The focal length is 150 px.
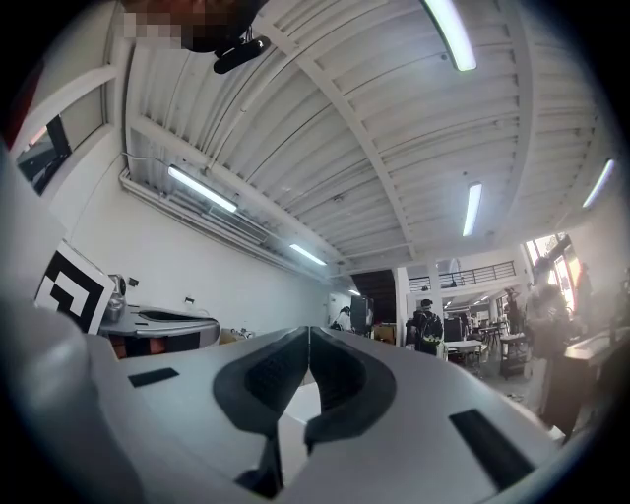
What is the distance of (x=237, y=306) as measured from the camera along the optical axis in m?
2.92

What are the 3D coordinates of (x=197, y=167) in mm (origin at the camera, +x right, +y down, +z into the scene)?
(-1564, -1156, 1535)

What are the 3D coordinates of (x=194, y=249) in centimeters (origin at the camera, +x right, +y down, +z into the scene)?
(-235.0, -7.8, 247.7)

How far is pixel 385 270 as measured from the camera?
3.94 meters

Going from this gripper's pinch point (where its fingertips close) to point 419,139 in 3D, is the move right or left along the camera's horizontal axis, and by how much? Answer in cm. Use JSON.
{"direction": "right", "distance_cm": 108.6}

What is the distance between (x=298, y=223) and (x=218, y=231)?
5.156 ft

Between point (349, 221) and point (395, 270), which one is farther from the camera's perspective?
point (395, 270)

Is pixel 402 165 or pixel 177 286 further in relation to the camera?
pixel 177 286

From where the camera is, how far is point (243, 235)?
2847mm

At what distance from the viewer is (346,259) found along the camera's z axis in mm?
3707

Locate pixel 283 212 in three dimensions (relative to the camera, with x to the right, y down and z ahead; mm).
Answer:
(-494, -692, 2410)

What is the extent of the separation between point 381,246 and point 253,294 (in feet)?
10.19

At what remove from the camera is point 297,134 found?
1.30 meters

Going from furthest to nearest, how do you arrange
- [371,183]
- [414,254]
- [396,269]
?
[396,269] > [414,254] > [371,183]

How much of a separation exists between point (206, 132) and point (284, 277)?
3.54 m

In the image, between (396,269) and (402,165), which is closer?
(402,165)

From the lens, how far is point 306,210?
237.6cm

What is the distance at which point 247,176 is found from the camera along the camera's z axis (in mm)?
1847

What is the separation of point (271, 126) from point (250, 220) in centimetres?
163.6

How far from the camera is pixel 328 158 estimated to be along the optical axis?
5.013 feet

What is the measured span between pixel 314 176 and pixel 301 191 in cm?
32.8

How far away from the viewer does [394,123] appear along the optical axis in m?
1.04

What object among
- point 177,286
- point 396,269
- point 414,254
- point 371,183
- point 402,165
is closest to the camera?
point 402,165

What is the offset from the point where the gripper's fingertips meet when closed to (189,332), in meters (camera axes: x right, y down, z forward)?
(-0.113, 0.023, 0.002)

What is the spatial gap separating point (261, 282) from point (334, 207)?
2.47m

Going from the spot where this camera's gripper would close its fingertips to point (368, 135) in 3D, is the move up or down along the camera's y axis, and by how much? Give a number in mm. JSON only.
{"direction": "up", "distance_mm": 1163}

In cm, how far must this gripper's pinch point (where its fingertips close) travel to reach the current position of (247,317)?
354.7
